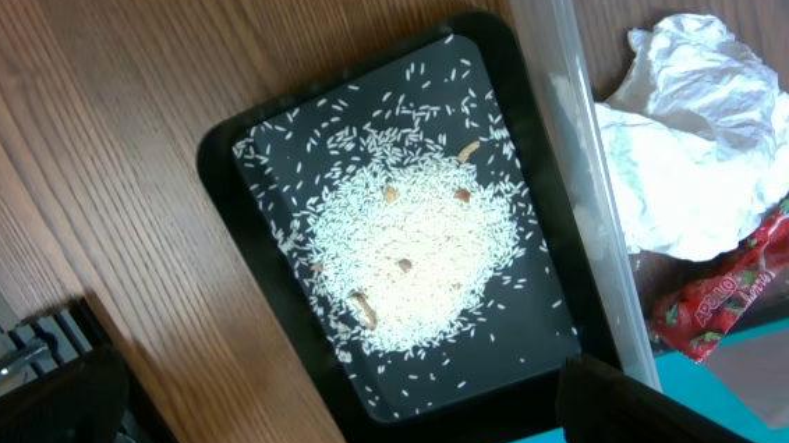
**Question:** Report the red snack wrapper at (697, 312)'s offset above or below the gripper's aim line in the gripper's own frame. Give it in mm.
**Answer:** Move the gripper 102 mm down.

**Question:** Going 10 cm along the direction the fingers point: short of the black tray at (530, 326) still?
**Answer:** Yes.

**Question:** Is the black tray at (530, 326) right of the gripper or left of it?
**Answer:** Right, no doubt.

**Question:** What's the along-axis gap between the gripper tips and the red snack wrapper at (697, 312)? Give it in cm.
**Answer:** Something like 14.6 cm.

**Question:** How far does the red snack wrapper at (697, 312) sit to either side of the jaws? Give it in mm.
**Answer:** 214 mm to the right, approximately.

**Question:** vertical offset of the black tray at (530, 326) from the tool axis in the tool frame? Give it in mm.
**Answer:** You'd move 144 mm down.

